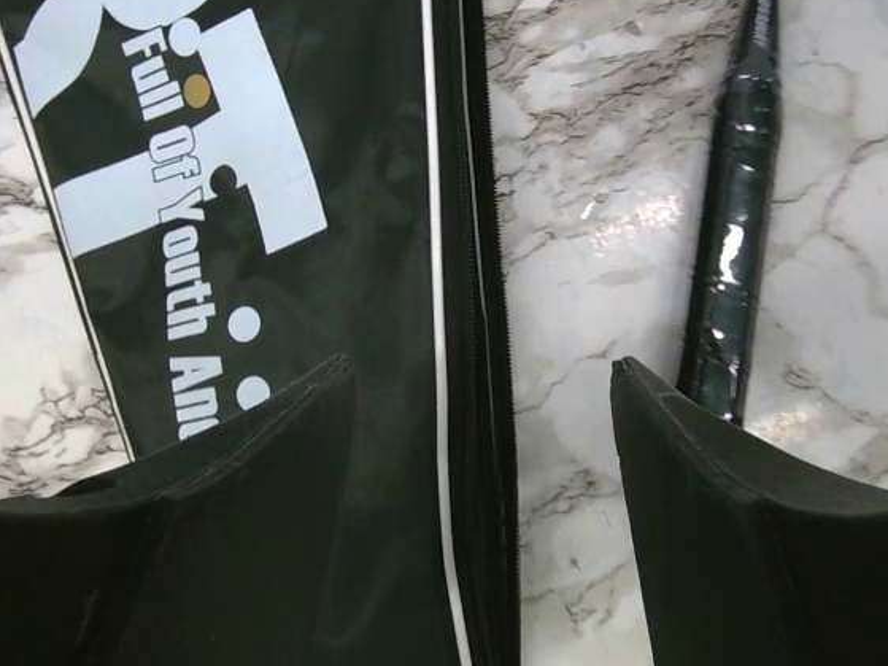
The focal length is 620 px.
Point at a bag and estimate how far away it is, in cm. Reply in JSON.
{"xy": [247, 85], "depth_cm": 21.6}
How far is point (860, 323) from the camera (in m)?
0.236
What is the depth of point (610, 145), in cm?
24.4
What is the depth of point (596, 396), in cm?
23.7
